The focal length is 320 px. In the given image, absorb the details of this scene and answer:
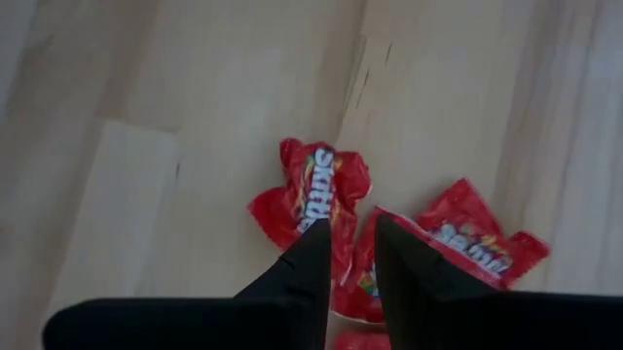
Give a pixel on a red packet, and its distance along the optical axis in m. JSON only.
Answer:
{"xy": [316, 194], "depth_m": 0.173}

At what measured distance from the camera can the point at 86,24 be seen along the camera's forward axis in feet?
0.600

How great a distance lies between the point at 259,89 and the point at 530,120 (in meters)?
0.184

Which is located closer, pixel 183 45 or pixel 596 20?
pixel 183 45

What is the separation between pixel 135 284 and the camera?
7.06 inches

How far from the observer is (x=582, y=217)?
217 mm

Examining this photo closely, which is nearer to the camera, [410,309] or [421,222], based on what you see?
[410,309]

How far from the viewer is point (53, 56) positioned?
0.180 m

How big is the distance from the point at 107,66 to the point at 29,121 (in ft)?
0.171

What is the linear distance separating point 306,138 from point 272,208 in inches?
1.97

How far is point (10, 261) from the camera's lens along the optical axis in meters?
0.172

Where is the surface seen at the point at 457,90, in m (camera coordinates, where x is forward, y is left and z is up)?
(0.210, -0.096, 0.058)

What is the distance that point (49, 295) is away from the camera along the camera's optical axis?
0.173 metres

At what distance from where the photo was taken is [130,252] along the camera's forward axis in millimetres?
180

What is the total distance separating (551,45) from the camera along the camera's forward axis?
221mm

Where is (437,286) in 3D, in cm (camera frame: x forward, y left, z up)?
(6.1, -2.4, -2.1)

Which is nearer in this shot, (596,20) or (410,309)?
(410,309)

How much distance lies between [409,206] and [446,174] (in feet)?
0.109
